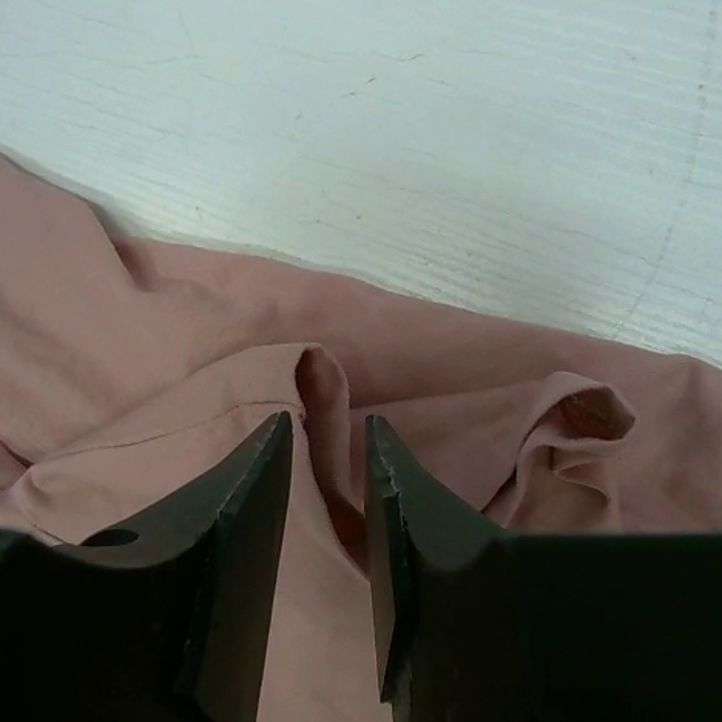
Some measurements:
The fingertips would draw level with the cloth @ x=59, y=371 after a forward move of 5 centimetres.
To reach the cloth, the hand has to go left.
